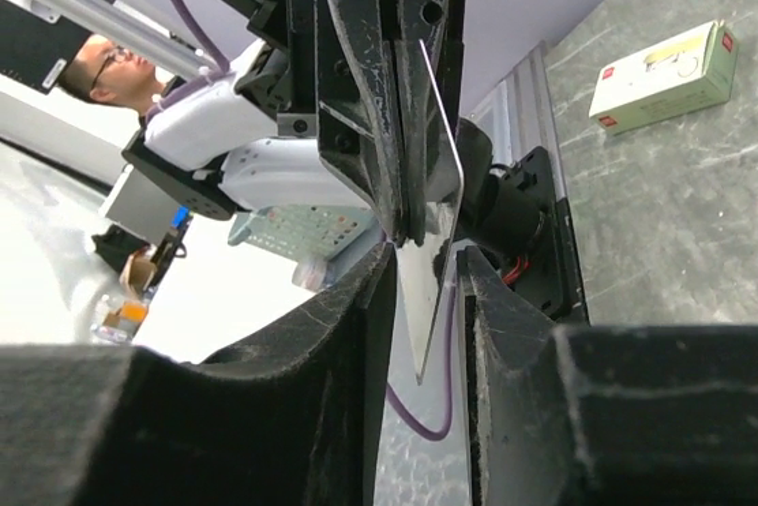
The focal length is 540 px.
- the small box @ (679, 75) z-depth: 39 centimetres
- approx. length of the small box @ (679, 75): 11 centimetres
